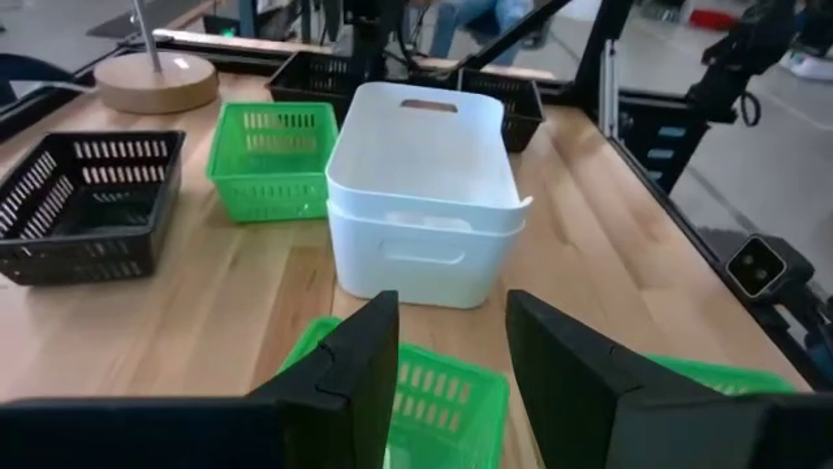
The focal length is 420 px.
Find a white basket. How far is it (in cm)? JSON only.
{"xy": [437, 265], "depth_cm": 29.4}
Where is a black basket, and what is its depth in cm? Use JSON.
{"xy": [91, 188], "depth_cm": 38.1}
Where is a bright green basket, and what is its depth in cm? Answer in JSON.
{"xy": [736, 382], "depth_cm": 24.6}
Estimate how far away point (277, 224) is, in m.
0.381
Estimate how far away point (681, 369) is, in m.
0.244
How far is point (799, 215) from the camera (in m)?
2.206
